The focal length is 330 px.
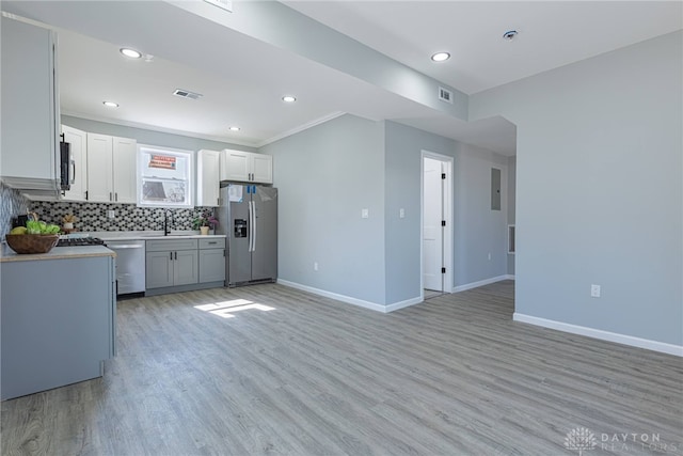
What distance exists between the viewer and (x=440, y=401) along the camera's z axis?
206 centimetres

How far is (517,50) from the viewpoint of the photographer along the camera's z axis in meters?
3.04

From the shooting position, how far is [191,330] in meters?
3.38

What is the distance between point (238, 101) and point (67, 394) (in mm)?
3412

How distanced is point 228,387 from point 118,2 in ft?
7.93

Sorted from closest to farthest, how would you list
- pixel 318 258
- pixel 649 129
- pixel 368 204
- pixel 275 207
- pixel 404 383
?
pixel 404 383 → pixel 649 129 → pixel 368 204 → pixel 318 258 → pixel 275 207

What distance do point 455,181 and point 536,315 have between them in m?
2.32

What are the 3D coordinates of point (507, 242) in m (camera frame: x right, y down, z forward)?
(3.17, 0.29, 6.37)

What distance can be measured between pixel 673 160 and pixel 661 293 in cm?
111

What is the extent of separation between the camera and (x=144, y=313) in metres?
4.01

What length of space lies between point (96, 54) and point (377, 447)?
388 cm

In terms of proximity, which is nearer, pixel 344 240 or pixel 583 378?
pixel 583 378

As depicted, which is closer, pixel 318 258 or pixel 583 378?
pixel 583 378

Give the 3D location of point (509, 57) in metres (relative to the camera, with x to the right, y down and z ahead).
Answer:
(1.59, -1.62, 3.16)

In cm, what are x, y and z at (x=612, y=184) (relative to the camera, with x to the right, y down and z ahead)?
(248, -40, 306)

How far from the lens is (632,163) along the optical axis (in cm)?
295

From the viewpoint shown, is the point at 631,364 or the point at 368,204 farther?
the point at 368,204

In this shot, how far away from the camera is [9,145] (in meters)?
2.03

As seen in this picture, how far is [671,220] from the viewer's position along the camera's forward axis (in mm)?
2762

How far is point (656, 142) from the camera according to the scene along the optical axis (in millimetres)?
2836

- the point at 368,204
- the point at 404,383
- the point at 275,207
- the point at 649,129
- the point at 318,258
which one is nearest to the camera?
the point at 404,383

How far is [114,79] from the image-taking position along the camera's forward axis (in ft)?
11.8

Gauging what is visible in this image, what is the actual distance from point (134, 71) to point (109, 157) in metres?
2.03
